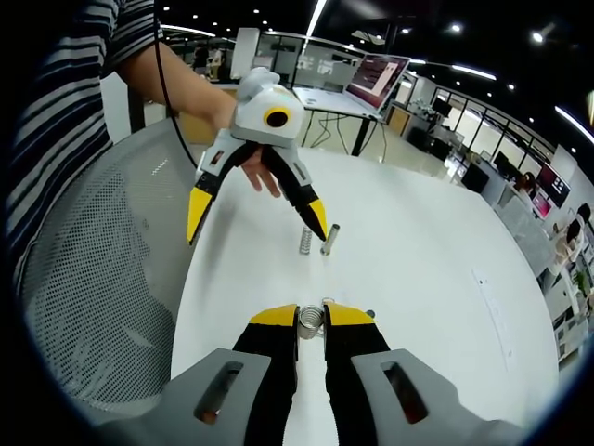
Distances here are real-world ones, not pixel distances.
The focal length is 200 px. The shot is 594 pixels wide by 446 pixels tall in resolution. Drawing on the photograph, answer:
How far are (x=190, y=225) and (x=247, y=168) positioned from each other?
146 mm

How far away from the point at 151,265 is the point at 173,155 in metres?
0.171

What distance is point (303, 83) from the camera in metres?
4.406

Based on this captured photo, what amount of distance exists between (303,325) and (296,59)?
5.837 metres

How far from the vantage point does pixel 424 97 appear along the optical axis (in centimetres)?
424.1

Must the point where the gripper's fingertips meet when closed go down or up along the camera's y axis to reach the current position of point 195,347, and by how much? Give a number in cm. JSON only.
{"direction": "down", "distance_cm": 8.0}

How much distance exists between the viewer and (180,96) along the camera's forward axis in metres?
0.201

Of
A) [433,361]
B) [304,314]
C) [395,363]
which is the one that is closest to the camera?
[395,363]

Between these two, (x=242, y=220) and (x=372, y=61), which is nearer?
(x=242, y=220)

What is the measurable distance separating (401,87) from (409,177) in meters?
5.798

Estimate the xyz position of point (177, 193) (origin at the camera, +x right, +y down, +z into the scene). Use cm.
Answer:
(-20.1, -4.3, 26.5)

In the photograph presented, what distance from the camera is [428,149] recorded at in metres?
4.050

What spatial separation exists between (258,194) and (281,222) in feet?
0.287

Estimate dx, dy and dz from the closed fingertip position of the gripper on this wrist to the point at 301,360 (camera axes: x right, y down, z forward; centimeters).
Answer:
(-0.8, 9.4, 5.4)

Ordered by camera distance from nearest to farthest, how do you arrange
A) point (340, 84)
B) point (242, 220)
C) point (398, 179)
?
point (242, 220) → point (398, 179) → point (340, 84)

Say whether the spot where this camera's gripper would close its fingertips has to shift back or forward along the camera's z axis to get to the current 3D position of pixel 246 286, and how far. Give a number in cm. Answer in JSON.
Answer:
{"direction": "forward", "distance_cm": 11.2}

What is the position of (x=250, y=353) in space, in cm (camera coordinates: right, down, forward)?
(-2.0, 4.9, 5.8)

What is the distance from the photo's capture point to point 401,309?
24.7 centimetres

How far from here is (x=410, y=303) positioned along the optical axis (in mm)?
257

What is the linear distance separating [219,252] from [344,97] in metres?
0.792

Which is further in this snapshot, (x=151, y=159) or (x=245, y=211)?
(x=245, y=211)

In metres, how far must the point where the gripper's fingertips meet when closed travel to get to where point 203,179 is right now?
0.146

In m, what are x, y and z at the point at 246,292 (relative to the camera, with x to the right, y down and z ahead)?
(-0.074, 0.091, 0.231)

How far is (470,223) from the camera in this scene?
0.500 m

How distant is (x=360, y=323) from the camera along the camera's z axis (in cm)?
8.0

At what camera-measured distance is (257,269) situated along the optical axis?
259 millimetres

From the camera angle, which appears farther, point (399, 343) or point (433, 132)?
point (433, 132)
